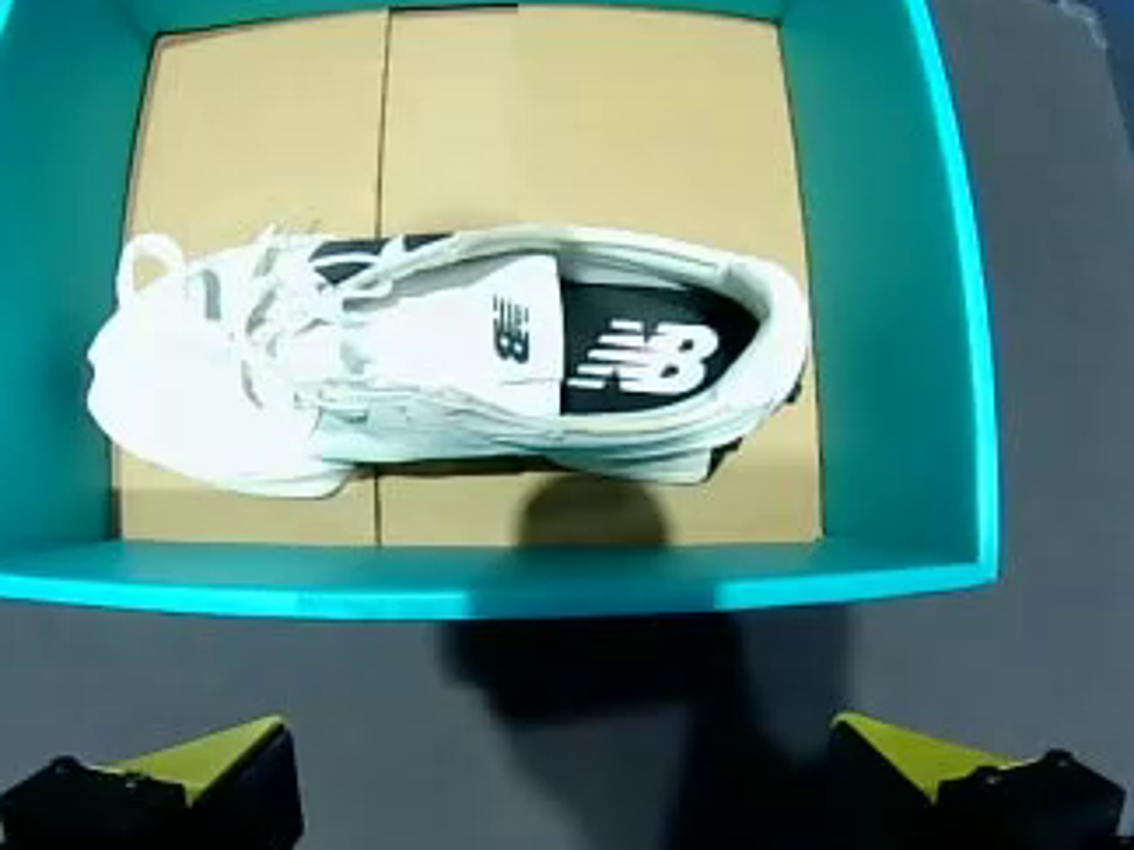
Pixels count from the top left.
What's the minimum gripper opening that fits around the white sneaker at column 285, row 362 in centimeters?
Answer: From the image, the width of the white sneaker at column 285, row 362 is estimated at 8 cm.
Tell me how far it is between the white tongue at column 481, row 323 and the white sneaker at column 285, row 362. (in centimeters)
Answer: The distance of the white tongue at column 481, row 323 from the white sneaker at column 285, row 362 is about 7 cm.
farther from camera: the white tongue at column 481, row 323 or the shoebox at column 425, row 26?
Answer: Comparing how far the white tongue at column 481, row 323 and the shoebox at column 425, row 26 are from the camera, the farther is the shoebox.
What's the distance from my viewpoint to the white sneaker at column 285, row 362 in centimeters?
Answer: Along the camera's viewing axis, the white sneaker at column 285, row 362 is 24 cm out.
